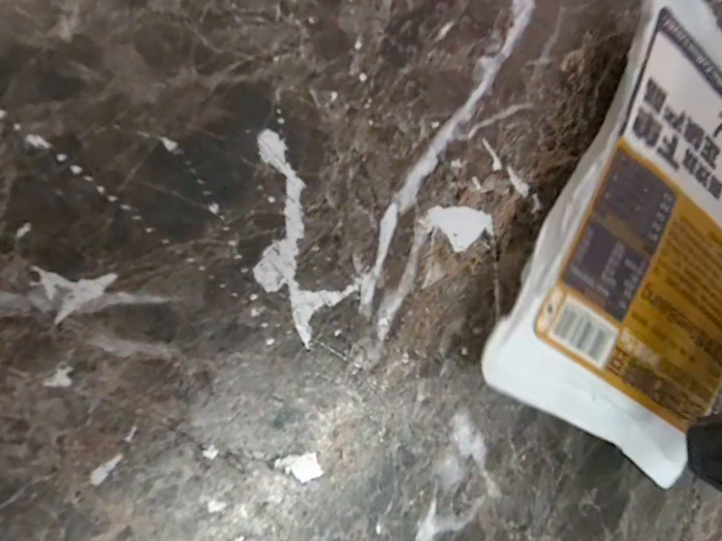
<question>Please tell me the depth of the spot at pixel (x=637, y=181) as seen from the camera. Answer in cm. Tell me briefly.</question>
<answer>19.3 centimeters, roughly.</answer>
<question>Please tell me the depth of the spot at pixel (x=544, y=127) as seen from the camera. Answer in cm. Tell me briefly.</question>
<answer>I'd estimate 19.3 centimeters.</answer>
<question>Under 7 centimeters from the camera, the spot at pixel (x=330, y=314)? Reply YES or NO.</question>
<answer>NO</answer>
<question>Work out how far the spot at pixel (x=518, y=347) is from the camera's viewpoint. Answer in cm. Tell me briefly.</question>
<answer>Around 17.9 centimeters.</answer>
